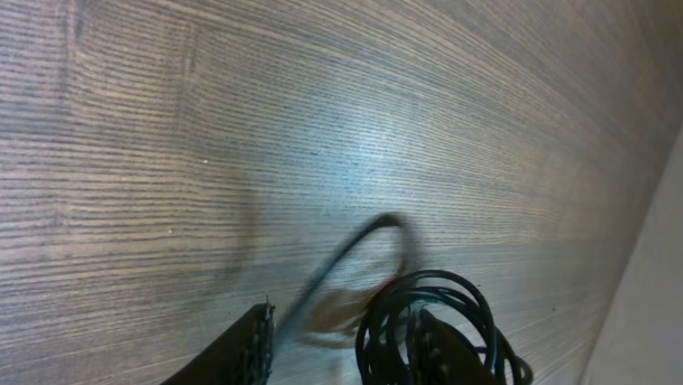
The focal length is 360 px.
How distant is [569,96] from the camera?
35.1cm

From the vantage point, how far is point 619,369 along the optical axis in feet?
2.45

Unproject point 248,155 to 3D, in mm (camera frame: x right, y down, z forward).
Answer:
(-42, -17, 166)

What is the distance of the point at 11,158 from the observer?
4.58 inches

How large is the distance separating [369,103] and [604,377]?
910 mm

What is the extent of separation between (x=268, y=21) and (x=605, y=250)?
674 mm

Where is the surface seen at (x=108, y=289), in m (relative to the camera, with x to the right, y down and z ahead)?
(-0.093, 0.039, 0.144)

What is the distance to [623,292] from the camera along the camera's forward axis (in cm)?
74.9

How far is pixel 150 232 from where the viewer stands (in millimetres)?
148

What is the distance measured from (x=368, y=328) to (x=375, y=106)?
0.15 meters

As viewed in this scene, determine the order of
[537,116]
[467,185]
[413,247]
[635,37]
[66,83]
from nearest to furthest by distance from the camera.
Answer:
[66,83] < [413,247] < [467,185] < [537,116] < [635,37]

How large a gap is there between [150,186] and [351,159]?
10.2cm

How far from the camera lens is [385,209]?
0.23 metres

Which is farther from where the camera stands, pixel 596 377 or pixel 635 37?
pixel 596 377

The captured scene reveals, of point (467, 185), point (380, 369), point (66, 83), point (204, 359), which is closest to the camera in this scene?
point (204, 359)

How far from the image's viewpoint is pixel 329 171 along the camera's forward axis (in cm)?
19.6

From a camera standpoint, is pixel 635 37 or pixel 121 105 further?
pixel 635 37

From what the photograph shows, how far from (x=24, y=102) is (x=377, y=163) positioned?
0.16 metres

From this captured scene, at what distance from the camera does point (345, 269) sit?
225 millimetres

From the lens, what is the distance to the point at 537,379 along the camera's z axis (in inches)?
22.25

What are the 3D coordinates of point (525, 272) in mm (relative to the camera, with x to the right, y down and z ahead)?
(210, 91, 408)

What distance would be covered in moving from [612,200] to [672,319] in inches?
14.13

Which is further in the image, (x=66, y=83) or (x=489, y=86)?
(x=489, y=86)
